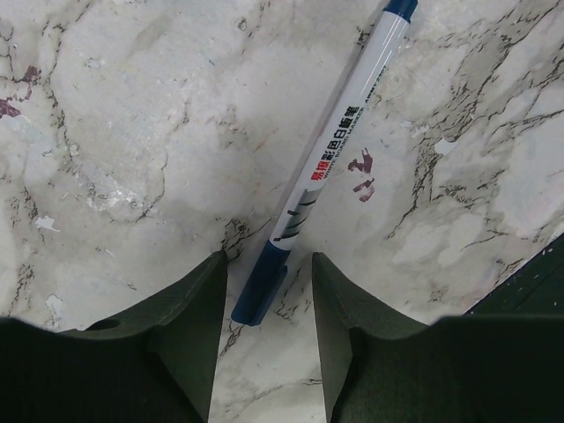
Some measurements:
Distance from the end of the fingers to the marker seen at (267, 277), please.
0.008 metres
